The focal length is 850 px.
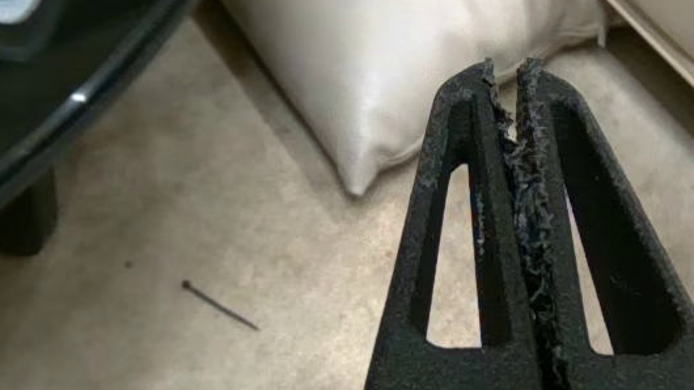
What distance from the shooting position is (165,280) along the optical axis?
802 millimetres

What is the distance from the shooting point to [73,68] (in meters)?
0.42

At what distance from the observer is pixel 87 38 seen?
434 mm

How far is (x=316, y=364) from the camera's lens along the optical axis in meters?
0.78

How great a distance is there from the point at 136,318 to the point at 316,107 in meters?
0.25

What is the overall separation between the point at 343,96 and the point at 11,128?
0.45m

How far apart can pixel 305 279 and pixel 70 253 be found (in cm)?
21.3

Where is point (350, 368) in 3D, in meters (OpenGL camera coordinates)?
(0.004, -0.151, -0.778)

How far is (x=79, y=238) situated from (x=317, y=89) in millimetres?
258

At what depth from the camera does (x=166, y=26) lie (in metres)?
0.45

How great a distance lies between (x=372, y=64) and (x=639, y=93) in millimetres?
347

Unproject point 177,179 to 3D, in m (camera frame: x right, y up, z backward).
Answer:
(-0.163, 0.018, -0.849)

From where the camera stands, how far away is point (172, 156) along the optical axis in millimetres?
858

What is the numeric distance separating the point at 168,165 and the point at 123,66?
42.9 cm

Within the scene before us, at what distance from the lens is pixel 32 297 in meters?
0.78

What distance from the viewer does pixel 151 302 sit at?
2.591ft

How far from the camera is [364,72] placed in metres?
0.82

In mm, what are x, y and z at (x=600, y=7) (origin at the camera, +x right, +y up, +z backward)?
(279, 209, -908)
